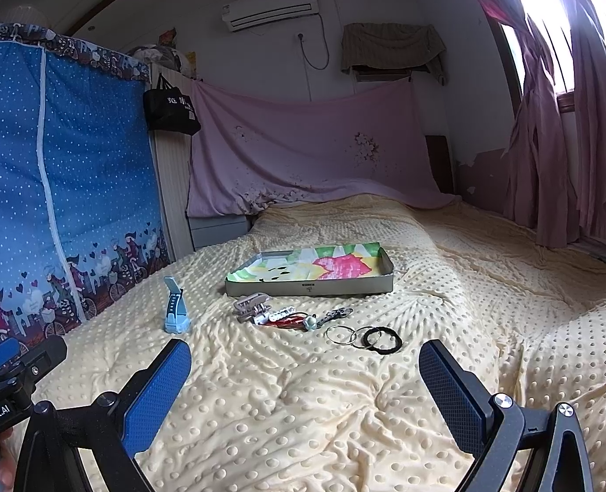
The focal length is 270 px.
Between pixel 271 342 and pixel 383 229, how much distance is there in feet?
2.431

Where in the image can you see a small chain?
(335,315)

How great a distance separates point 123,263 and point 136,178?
440 millimetres

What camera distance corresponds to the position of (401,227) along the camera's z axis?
978mm

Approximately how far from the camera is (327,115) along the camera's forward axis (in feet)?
5.989

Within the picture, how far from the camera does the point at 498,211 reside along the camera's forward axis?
121.5 centimetres

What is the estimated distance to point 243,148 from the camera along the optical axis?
70.82 inches

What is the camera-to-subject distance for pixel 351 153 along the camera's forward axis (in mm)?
1823

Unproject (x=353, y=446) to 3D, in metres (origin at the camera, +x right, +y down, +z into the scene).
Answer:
(0.046, 0.180, 0.191)

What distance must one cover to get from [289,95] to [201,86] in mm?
729

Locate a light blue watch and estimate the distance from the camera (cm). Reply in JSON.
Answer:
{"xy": [175, 311], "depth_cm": 41.8}

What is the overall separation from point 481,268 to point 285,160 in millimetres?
1467

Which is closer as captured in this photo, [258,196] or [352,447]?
[352,447]

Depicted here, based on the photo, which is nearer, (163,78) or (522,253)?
(522,253)

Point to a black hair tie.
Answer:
(384, 339)

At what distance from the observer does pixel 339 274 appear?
62.3cm

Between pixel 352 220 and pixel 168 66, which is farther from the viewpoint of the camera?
pixel 168 66

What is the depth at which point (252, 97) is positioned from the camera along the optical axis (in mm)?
1837

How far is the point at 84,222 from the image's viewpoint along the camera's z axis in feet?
2.667

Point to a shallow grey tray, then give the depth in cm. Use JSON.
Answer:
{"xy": [345, 285], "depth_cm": 49.5}

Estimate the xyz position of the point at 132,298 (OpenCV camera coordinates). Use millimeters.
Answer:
(-419, 122, 559)
